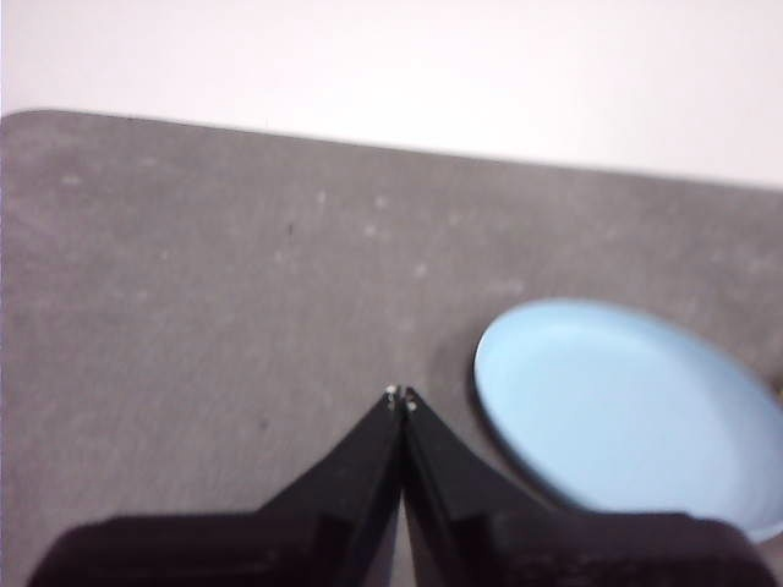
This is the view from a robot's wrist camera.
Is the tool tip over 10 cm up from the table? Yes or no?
Yes.

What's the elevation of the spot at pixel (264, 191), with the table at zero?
Its height is 0.0 cm.

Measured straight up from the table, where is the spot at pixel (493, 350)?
It's 1.8 cm up.

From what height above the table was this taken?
It's 23.7 cm up.

